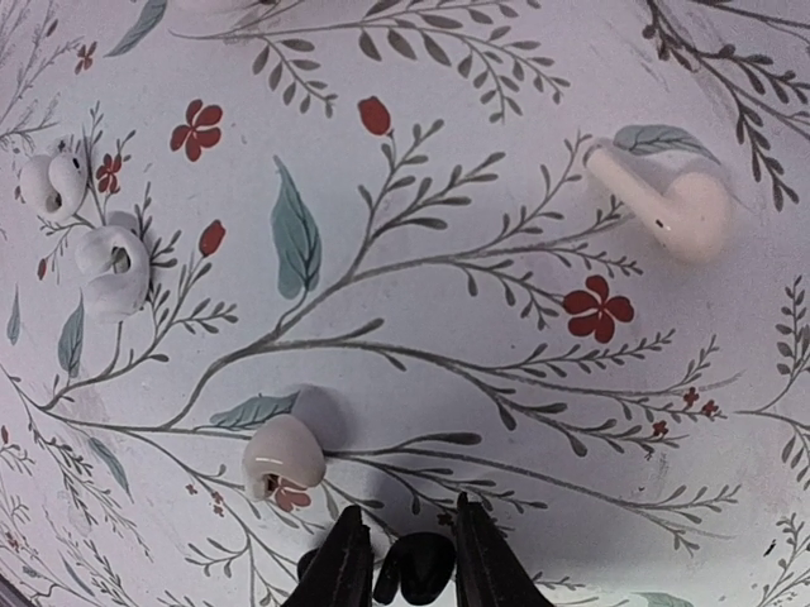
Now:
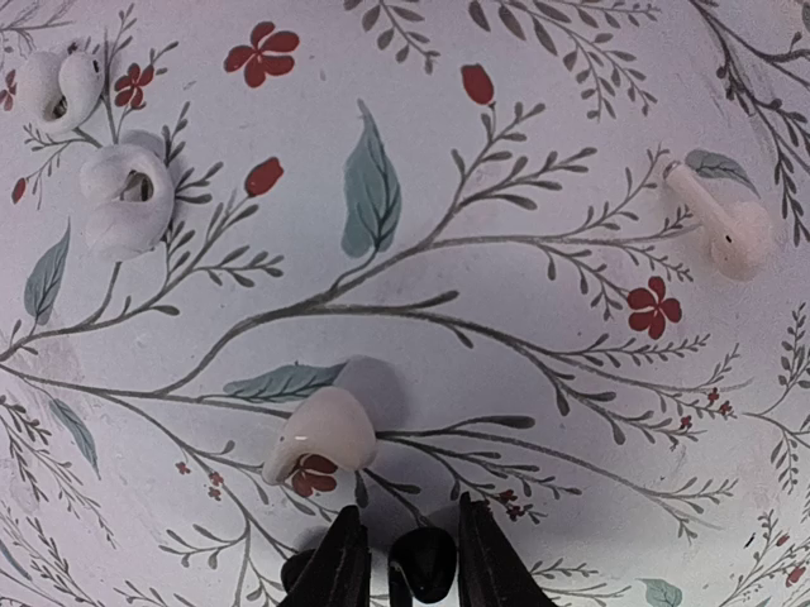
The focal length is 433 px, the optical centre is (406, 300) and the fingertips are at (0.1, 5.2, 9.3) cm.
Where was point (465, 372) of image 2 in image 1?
[403, 393]
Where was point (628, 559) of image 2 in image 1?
[617, 573]
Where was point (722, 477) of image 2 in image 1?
[719, 483]
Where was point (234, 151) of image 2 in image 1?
[187, 219]
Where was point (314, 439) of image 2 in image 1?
[270, 461]
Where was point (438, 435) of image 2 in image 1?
[389, 454]
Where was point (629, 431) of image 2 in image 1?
[590, 442]
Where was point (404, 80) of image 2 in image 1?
[309, 128]
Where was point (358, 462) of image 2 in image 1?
[310, 480]
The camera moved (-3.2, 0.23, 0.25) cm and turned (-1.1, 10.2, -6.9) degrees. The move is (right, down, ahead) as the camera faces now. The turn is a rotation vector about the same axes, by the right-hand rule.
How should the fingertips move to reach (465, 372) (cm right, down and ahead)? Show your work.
Match in image 1: (403, 393)
Lens distortion: small
With the camera's turn undone = (403, 393) rotated by (1.1, -10.2, 6.9) degrees = (314, 380)
Shift in x = 314 - 465 = -151 px
Pixels from centre = 314 - 406 = -92 px
Depth = (focal length * move right - pixels from centre * move ahead) / shift = (433 * (-3.2) - (-92) * 0.25) / (-151) = (-1385.6 - (-23)) / (-151) = -1362.6 / (-151) = 9.0 cm
Right of the camera = (x - centre x) * depth / focal length = (465 - 406) * 9.0 / 433 = 1.2 cm
Down from the camera = (y - centre y) * depth / focal length = (372 - 300) * 9.0 / 433 = 1.5 cm
From the fingertips = (right, down, depth) - fingertips = (1.2, 1.5, 9.0) - (0.1, 5.2, 9.3) = (1.1, -3.7, -0.3) cm
Between the fingers? no
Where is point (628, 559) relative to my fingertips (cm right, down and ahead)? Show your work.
Match in image 1: (617, 573)
Lens distortion: too large to triangulate
Estimated depth: about 9.5 cm
Right of the camera: about 6.2 cm
Down from the camera: about 7.2 cm
From the fingertips = (right, down, depth) - fingertips = (6.2, 7.2, 9.5) - (0.1, 5.2, 9.3) = (6.1, 2.0, 0.2) cm
Between the fingers? no
